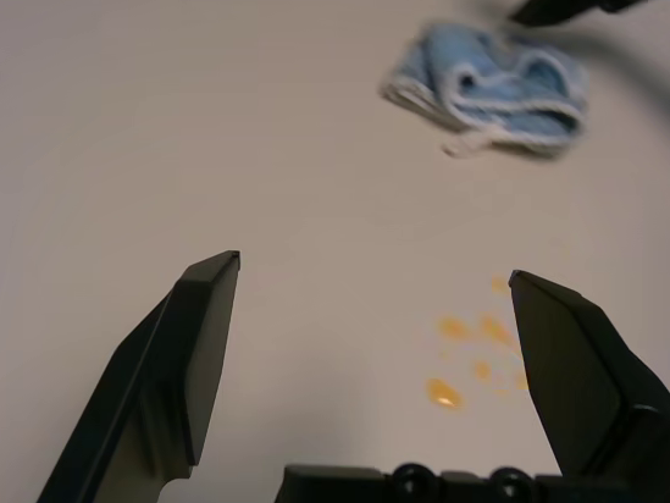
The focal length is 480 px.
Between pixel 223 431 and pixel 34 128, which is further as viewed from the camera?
pixel 34 128

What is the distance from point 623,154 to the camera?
396mm

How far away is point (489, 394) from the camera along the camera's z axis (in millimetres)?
254

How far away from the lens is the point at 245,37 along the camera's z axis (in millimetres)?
414

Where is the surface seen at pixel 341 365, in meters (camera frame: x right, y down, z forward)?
(0.003, 0.060, 0.254)

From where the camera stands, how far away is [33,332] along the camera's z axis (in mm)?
241

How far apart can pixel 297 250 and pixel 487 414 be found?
140 mm

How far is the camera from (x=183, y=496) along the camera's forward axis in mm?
209

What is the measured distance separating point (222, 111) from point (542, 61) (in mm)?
257

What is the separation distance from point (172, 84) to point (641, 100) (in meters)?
0.418

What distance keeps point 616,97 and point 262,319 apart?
0.395m

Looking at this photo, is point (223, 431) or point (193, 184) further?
point (193, 184)

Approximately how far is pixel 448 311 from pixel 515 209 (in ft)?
0.346

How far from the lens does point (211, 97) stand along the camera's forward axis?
365 mm

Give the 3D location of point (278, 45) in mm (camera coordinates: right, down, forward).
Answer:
(-48, -175, 411)

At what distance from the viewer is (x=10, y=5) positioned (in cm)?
40.9

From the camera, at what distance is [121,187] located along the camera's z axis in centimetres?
30.3

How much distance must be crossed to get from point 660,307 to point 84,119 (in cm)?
40.5

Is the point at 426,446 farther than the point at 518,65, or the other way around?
the point at 518,65

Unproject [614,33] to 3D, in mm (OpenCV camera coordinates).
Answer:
(300, -234, 515)

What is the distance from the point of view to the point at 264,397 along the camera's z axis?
0.239 m
